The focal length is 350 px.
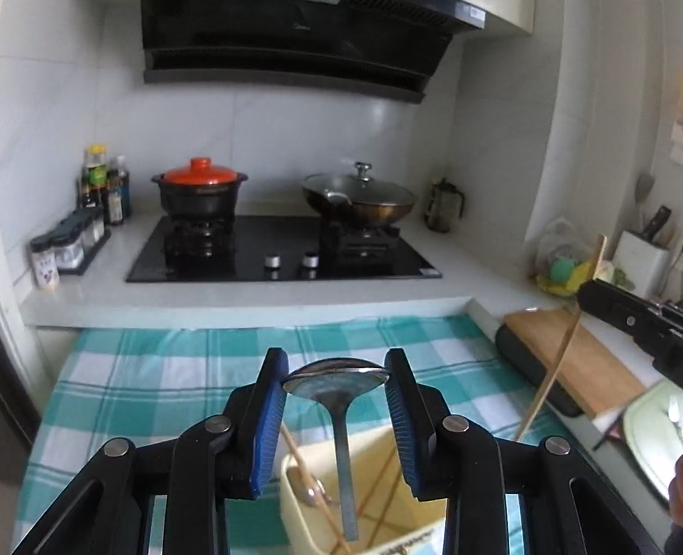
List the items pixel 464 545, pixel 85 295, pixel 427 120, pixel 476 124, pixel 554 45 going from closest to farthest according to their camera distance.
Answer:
pixel 464 545
pixel 85 295
pixel 554 45
pixel 476 124
pixel 427 120

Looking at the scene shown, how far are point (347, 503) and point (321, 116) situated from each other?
111.9cm

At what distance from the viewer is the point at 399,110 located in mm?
1094

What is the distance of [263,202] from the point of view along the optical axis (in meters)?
1.117

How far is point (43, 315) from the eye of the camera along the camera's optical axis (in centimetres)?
50.8

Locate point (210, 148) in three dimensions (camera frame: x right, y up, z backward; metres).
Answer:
(-0.415, 0.407, -0.985)

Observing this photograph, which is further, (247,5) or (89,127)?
(89,127)

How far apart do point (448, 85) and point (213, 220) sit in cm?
95.3

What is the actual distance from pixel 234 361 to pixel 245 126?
76.0 cm

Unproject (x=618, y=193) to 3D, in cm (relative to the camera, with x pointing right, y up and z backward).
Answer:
(76.5, 22.5, -70.2)

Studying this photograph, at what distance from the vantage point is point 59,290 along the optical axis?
1.807ft

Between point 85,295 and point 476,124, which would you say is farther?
point 476,124

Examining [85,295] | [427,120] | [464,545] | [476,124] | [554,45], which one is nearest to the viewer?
[464,545]

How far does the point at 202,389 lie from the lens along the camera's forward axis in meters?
0.500

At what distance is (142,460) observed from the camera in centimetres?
6.3

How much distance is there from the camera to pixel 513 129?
0.868 m

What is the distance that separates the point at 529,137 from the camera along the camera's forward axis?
0.813 m

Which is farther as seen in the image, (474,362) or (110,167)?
(110,167)

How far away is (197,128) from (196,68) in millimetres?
208

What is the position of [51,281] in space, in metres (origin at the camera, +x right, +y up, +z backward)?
(-0.610, -0.013, -0.540)

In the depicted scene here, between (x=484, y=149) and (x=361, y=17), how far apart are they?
56.9 centimetres

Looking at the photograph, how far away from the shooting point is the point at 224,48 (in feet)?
2.448

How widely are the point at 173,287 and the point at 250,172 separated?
55.4 cm
